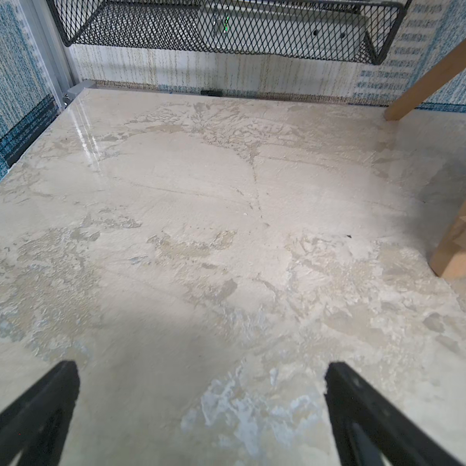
| sideways offset of the small wooden easel at [461, 246] from fingertips | Right: 16.9 cm |
| viewer distance to the small wooden easel at [461, 246] | 17.0 cm |
